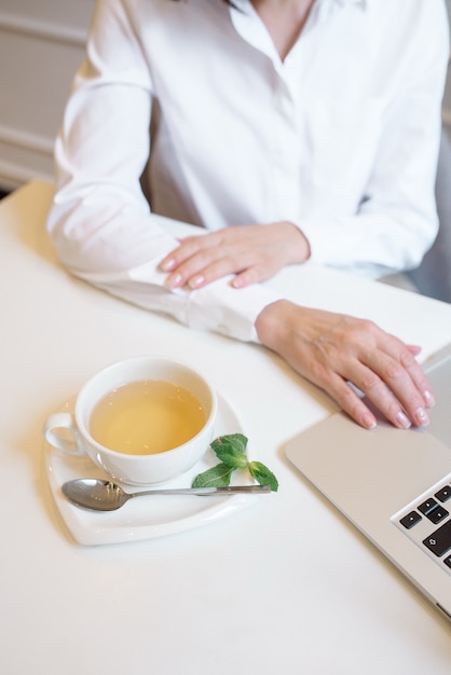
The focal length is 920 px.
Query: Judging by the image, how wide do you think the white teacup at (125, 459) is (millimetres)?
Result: Approx. 118 mm
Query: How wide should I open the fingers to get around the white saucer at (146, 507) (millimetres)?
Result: Approx. 132 mm
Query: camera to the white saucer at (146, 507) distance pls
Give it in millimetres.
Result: Approx. 630 mm
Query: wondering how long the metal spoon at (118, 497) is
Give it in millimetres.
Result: Approx. 140 mm
